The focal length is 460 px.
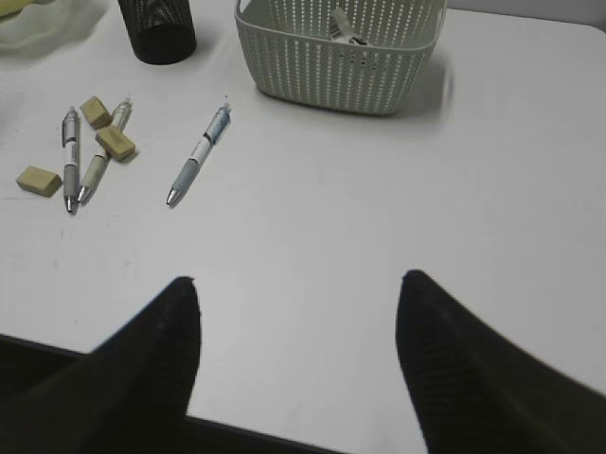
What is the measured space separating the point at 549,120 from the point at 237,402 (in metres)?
0.422

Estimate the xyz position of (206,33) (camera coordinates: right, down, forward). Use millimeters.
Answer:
(-126, -227, 603)

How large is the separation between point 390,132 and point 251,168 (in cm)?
15.2

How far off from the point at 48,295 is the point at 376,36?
1.469 ft

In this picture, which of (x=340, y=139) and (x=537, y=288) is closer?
(x=537, y=288)

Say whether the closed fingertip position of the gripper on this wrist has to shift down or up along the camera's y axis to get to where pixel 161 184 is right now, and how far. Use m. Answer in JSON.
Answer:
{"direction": "up", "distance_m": 0.049}

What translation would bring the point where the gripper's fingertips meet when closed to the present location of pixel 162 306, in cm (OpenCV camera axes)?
(-2.9, -0.5, -2.4)

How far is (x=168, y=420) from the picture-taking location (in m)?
0.094

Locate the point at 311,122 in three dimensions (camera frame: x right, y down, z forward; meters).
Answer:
(0.007, -0.093, 0.497)

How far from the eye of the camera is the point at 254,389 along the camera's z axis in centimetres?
32.4

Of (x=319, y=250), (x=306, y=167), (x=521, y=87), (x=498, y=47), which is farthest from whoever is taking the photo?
(x=498, y=47)

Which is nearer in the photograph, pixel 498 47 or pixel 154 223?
pixel 154 223

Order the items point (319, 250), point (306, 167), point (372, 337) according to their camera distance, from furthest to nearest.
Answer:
point (306, 167)
point (319, 250)
point (372, 337)

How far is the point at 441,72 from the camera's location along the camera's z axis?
553 millimetres

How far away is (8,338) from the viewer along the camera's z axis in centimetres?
35.0

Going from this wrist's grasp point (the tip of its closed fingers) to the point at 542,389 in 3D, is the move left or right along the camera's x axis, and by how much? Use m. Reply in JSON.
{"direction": "right", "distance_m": 0.036}

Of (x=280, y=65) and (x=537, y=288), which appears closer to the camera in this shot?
(x=537, y=288)

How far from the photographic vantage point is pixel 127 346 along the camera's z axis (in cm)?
8.3

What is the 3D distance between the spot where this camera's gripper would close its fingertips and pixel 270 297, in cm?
25.1

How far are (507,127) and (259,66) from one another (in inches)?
10.51

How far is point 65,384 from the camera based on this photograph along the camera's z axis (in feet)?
0.236

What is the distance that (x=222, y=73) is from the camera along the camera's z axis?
550 mm

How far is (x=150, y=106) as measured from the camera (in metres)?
0.512

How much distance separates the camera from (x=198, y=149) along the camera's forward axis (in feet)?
1.514

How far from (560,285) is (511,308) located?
0.161ft

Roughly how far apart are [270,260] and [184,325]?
0.936 feet

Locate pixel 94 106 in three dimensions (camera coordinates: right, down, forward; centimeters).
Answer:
(-21.9, -10.7, 48.7)
